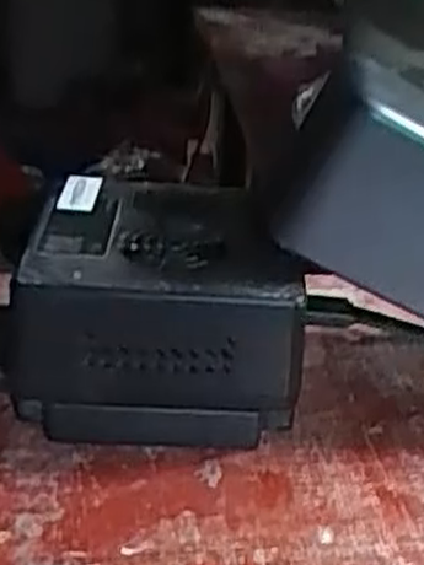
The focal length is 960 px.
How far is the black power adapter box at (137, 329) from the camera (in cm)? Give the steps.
Endpoints: (9, 312), (305, 312)
Physical size ≈ 8.8 cm
Size in pixels = 305 − 9 = 296 px
Distance from the camera = focal length × physical size ÷ size in pixels = 960 × 8.8 ÷ 296 = 28.5 cm
